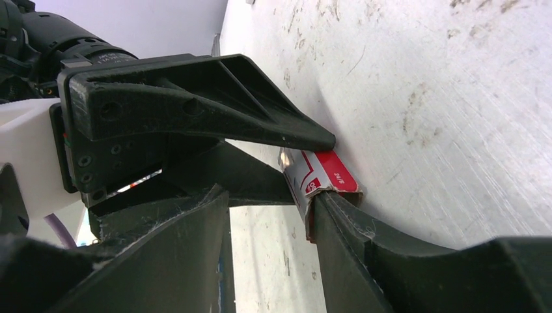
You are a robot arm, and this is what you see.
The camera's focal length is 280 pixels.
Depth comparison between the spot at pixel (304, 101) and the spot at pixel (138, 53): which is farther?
The spot at pixel (138, 53).

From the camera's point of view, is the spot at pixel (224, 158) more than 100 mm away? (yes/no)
Yes.

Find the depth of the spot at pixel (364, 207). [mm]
136 mm.

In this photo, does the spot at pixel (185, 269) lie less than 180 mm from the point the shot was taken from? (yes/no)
Yes.

